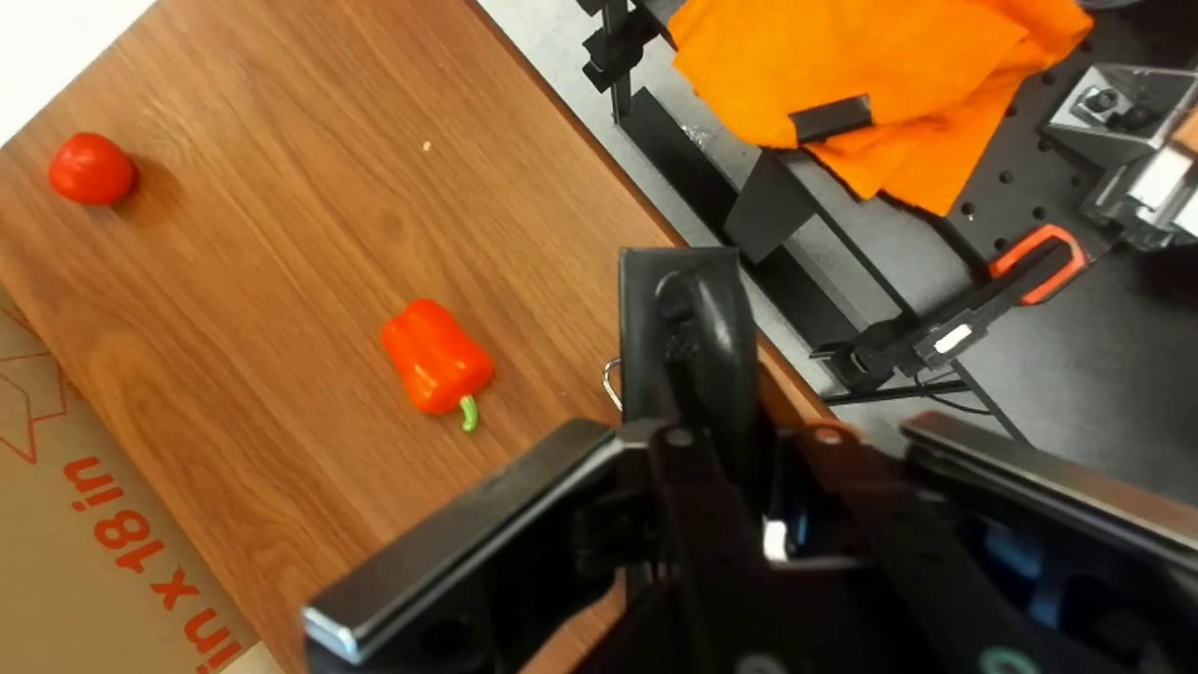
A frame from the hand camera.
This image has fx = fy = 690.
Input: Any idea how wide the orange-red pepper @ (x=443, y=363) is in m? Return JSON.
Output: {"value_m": 0.044}
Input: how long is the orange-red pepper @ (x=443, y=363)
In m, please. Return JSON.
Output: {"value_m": 0.065}
